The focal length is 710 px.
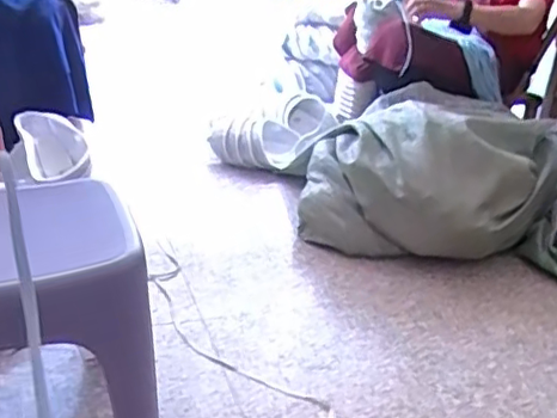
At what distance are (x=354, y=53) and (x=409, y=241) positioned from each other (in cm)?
82.6

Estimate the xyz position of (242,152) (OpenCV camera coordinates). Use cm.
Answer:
(-10.7, -16.7, 210.8)

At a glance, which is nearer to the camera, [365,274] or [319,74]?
[365,274]

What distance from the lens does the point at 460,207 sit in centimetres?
163.9

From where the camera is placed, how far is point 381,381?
1.317 metres

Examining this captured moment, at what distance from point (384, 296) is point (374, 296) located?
0.023 metres

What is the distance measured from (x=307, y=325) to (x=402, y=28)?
1170 mm

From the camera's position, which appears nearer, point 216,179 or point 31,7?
point 31,7

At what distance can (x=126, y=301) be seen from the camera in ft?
3.715

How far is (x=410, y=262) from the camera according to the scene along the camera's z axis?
1737mm

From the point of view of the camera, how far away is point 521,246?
6.067ft

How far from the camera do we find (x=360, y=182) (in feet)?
5.667

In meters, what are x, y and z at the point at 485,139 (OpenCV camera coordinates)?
(0.519, -0.175, 1.780)

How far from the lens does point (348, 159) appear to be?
1763 millimetres

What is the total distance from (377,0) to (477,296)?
1067 millimetres

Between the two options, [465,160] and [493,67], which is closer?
[465,160]

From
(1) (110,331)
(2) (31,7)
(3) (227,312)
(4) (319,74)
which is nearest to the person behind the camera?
(1) (110,331)

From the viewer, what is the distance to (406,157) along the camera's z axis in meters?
1.732

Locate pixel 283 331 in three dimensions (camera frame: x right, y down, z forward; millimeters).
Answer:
(11, 243, 1418)

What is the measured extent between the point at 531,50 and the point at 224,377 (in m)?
1.679

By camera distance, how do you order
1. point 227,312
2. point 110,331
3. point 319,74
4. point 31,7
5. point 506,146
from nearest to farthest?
point 110,331 → point 227,312 → point 31,7 → point 506,146 → point 319,74

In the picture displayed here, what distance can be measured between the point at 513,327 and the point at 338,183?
0.532m

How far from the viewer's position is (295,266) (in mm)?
1646
